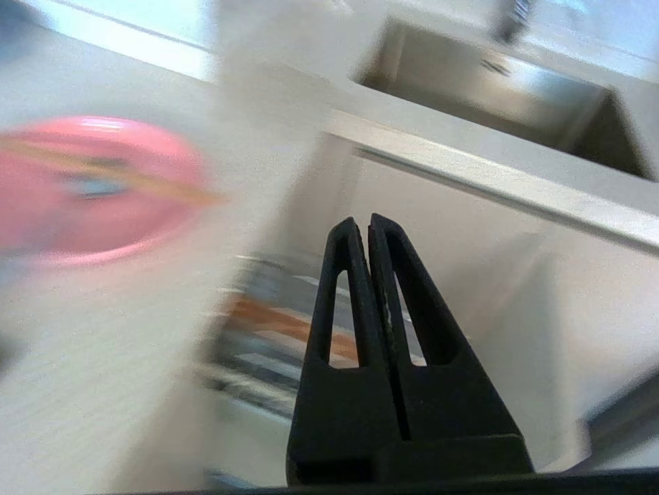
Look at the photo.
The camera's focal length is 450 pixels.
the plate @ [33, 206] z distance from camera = 15.8 in
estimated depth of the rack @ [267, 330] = 28.0 in
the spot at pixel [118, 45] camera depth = 25.6 in
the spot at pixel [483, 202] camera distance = 27.6 in
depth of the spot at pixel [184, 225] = 17.2 in
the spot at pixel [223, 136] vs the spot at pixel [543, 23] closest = the spot at pixel [223, 136]
